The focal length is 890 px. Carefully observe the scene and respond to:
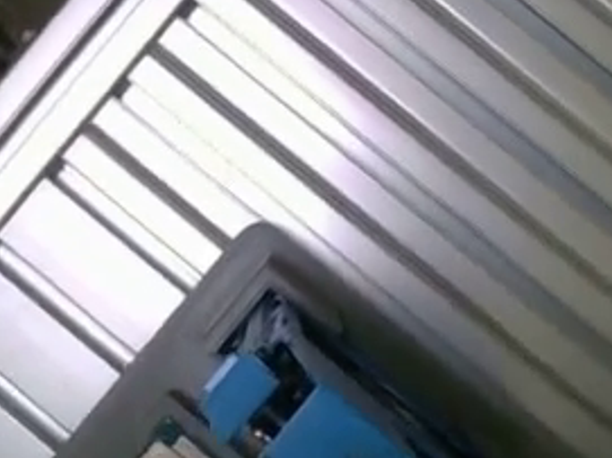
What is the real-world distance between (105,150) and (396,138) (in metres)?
0.11

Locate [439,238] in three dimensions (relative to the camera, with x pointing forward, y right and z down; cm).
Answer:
(33.7, 5.0, 0.3)

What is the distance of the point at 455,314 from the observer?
1.110 feet

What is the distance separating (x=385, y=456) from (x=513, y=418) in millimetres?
175

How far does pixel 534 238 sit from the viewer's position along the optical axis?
338 mm

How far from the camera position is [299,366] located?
0.19 meters

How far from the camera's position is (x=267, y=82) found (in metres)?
0.34

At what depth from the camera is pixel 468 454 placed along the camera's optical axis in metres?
0.33

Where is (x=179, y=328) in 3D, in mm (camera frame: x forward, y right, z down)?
(332, -47, 37)

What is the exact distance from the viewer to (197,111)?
337 millimetres

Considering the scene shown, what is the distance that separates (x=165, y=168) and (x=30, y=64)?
0.07 metres

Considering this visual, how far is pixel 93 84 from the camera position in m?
0.34

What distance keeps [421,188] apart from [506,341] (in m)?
0.07

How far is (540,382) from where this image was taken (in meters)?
0.34

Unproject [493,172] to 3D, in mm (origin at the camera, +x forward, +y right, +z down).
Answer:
(337, 70, -22)

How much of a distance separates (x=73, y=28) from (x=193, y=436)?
0.522 feet

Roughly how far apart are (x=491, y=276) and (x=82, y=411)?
0.16m

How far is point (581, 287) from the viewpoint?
0.34 meters
